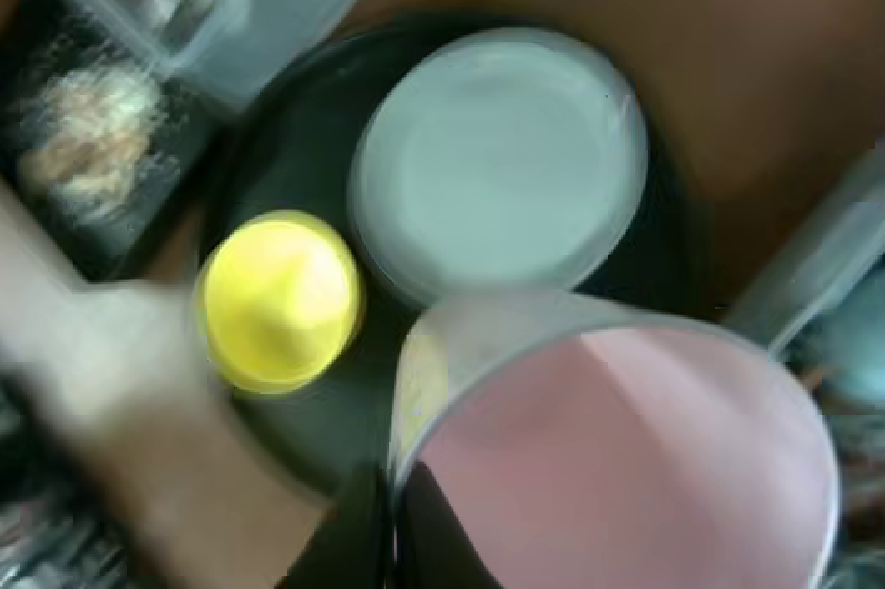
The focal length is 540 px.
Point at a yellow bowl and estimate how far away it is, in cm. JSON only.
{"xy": [281, 281], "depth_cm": 42.3}
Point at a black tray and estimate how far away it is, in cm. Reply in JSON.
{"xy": [321, 427], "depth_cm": 40.6}
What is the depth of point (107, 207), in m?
0.492
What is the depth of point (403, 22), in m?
0.402
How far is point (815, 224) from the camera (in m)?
0.309
